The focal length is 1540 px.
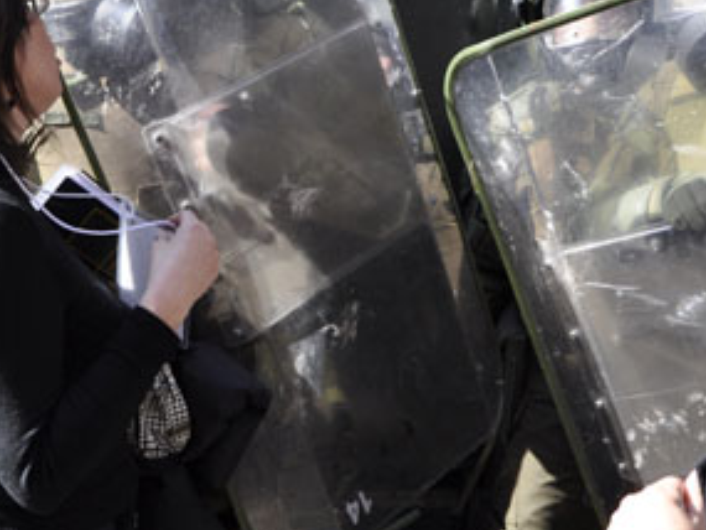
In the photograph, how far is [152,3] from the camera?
8.60 feet

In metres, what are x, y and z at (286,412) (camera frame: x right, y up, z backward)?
(-0.12, -0.26, -2.73)

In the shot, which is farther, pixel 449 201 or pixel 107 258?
pixel 449 201

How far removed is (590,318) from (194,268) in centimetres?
72

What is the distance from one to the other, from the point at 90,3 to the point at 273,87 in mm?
346

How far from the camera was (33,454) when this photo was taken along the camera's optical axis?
1787 millimetres

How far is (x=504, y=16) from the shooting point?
379cm

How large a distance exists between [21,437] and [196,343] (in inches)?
26.7

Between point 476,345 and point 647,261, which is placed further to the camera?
point 476,345

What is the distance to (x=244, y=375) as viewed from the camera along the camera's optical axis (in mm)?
2330

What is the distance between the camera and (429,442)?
113 inches

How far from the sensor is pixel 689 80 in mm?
2404

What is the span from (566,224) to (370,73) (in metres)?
0.48

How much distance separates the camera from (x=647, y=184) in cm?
243

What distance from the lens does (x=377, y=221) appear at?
2759 mm

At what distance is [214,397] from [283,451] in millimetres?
504

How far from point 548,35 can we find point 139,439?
2.92 feet

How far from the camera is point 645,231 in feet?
7.94

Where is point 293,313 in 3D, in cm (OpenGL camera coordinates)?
(-10, -8, -271)

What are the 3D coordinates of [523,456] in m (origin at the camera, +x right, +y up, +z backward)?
(0.35, -0.39, -3.17)
